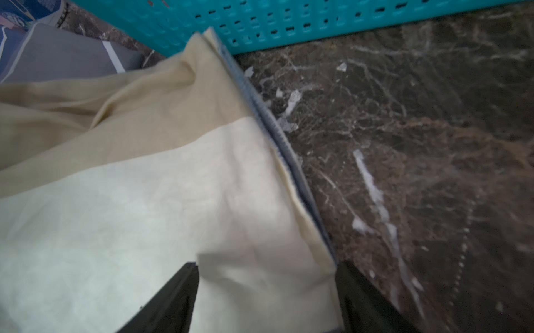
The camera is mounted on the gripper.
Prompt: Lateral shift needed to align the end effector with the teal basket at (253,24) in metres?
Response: left by 0.009 meters

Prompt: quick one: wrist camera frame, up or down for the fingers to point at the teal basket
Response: up

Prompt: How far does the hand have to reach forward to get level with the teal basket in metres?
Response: about 0.092 meters

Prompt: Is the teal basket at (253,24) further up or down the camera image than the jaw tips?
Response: up

